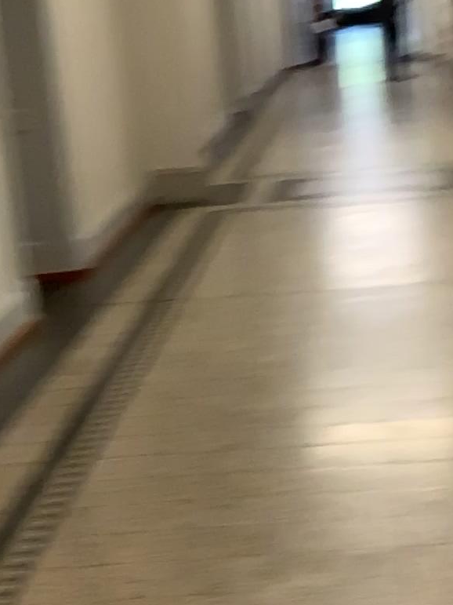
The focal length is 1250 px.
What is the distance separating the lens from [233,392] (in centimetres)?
477

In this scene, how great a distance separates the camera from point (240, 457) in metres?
4.11

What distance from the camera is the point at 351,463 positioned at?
3966mm

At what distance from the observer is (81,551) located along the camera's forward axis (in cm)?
353
